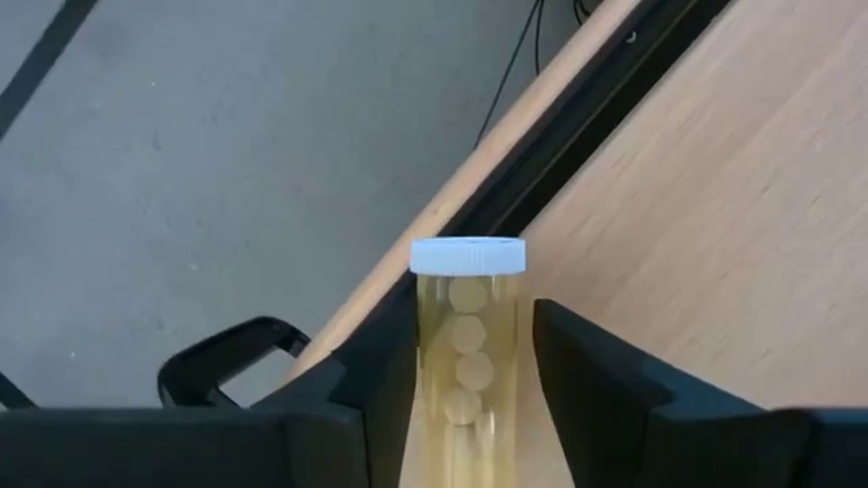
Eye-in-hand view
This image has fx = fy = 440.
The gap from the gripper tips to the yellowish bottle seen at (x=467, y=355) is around 0.016 metres.
